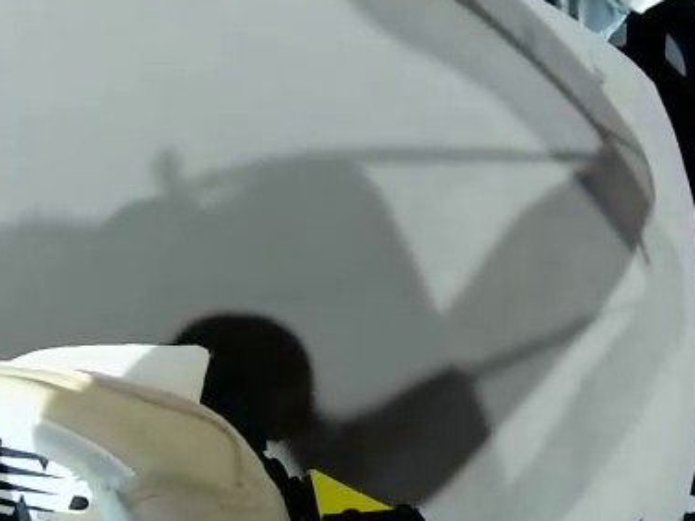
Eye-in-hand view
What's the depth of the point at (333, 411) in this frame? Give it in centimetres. approximately 17.6 cm
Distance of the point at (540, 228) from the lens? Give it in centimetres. approximately 25.2 cm
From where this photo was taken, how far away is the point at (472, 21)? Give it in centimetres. approximately 27.0 cm
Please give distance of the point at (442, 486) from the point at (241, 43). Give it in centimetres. approximately 27.4 cm
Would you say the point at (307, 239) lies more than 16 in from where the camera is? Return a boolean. false
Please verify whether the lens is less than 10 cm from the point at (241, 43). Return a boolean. false
